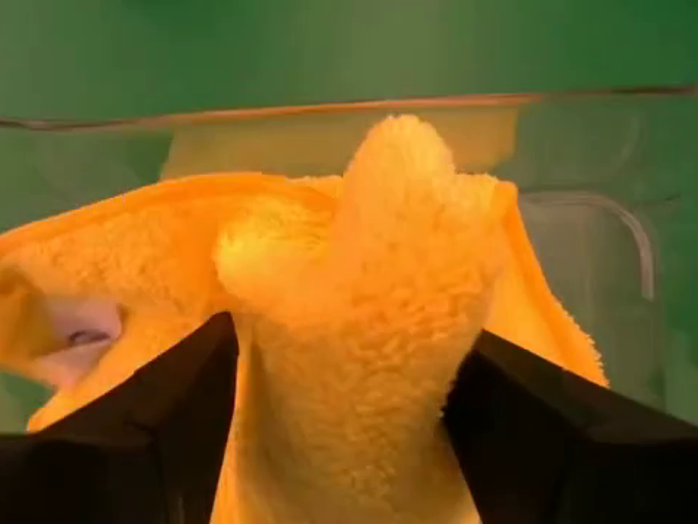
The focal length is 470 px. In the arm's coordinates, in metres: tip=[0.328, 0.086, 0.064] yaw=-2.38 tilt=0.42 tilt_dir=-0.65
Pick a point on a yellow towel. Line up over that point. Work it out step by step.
Yellow towel: pixel (367, 264)
Where the gripper would land: (331, 343)
Offset right in the picture ~ 0.005 m
Offset up in the picture ~ 0.017 m
Picture right, in the arm's axes = (cos(yaw), sin(yaw)) = (cos(-2.38), sin(-2.38)) = (-0.724, -0.690)
Picture up, in the arm's axes = (-sin(yaw), cos(yaw)) = (0.690, -0.724)
Move = offset right * picture right + offset up * picture up = 0.005 * (-0.724, -0.690) + 0.017 * (0.690, -0.724) = (0.008, -0.016) m
Goal = tip + move = (0.328, 0.086) + (0.008, -0.016) = (0.336, 0.070) m
Length of the move = sqrt(0.008**2 + (-0.016)**2) = 0.018 m
Lined up to begin with (within 0.02 m)? 0.018 < 0.02, so yes
